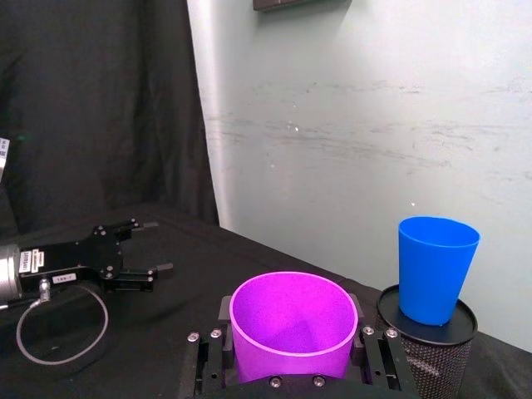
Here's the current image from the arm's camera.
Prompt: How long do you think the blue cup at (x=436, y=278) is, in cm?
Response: approximately 9.5 centimetres

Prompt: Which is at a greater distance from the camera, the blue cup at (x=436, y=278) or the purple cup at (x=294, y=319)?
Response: the blue cup

